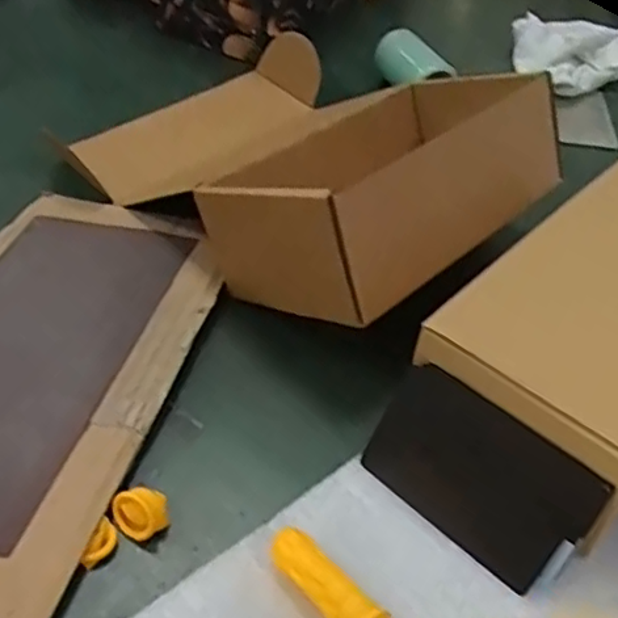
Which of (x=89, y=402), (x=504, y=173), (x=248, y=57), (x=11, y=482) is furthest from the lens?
(x=248, y=57)

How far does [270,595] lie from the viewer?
0.277 meters

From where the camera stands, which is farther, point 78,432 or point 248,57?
point 248,57

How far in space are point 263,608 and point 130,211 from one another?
0.822ft

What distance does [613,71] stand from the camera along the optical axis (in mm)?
578

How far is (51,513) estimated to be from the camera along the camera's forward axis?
0.292 meters

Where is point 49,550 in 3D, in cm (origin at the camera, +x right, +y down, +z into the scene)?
(-9.9, 9.2, 28.0)

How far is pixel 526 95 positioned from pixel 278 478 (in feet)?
0.754

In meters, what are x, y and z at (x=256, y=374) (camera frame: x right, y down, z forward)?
(-0.026, 0.032, 0.358)

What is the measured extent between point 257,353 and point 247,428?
0.046 meters

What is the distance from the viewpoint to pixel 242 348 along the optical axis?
1.209 ft

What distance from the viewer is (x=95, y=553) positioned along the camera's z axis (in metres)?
0.286

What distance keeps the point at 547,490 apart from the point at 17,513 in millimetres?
207

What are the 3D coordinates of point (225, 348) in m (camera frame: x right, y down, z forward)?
(-0.042, 0.020, 0.366)

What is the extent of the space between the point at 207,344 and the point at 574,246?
0.595ft

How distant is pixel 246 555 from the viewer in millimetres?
287

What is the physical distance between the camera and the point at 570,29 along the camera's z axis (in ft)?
2.013

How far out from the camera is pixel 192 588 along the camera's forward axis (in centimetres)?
27.2

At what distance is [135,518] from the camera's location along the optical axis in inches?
11.50

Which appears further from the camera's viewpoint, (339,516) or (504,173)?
(504,173)

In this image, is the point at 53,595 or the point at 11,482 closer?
the point at 53,595

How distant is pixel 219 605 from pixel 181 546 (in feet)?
0.105

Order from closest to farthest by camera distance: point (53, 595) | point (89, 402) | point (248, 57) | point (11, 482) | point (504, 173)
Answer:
point (53, 595) < point (11, 482) < point (89, 402) < point (504, 173) < point (248, 57)
